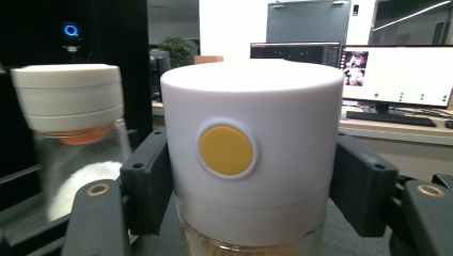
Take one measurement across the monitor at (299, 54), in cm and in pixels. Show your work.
Physical size: about 59.8 cm
Edges: (250, 54), (339, 54)
Apparent size = 339 - 250 = 89 px
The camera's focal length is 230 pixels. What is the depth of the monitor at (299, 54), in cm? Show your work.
Depth = focal length * physical size / apparent size = 230 * 59.8 / 89 = 154.5 cm
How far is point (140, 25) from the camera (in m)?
1.383
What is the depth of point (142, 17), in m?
1.388
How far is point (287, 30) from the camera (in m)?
3.047
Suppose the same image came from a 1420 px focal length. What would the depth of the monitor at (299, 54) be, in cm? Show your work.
Depth = focal length * physical size / apparent size = 1420 * 59.8 / 89 = 954.1 cm
